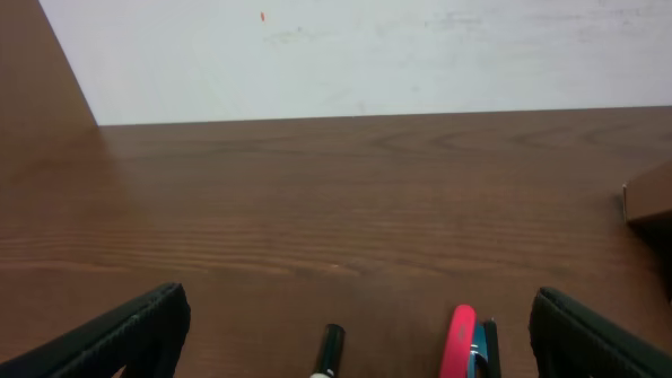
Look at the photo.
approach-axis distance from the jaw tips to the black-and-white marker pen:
4 in.
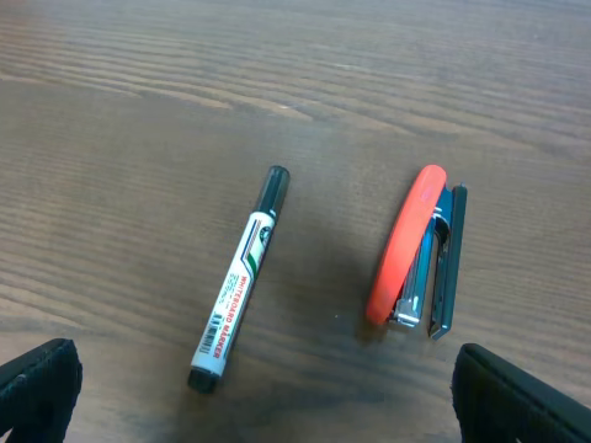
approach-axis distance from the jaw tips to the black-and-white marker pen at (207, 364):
3 in.
